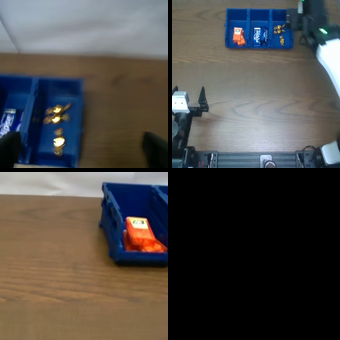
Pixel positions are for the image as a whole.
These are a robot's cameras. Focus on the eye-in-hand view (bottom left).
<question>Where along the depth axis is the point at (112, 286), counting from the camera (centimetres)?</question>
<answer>Somewhere near 35.5 cm.</answer>
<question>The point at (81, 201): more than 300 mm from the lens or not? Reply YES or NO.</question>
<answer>YES</answer>
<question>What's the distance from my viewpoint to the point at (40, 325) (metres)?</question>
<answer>0.282 m from the camera.</answer>
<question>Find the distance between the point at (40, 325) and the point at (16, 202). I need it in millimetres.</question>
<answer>Looks like 342 mm.</answer>
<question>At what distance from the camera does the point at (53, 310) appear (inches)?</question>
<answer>Around 11.9 in.</answer>
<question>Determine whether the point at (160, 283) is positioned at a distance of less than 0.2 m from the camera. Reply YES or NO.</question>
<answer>NO</answer>
